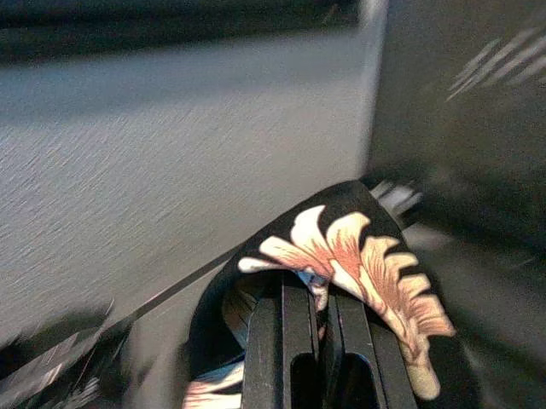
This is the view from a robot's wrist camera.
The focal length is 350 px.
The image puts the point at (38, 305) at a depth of 35 cm.
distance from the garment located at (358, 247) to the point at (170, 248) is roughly 37 cm
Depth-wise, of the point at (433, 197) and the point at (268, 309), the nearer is the point at (268, 309).
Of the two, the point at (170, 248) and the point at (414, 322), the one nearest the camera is the point at (414, 322).
